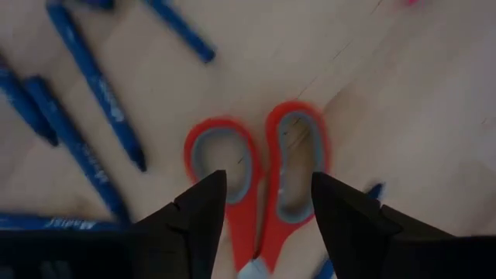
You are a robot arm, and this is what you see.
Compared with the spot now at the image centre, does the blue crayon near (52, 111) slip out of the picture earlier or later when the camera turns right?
Earlier
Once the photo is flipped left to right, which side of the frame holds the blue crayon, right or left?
Right
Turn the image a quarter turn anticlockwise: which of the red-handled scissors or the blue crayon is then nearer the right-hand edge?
The red-handled scissors
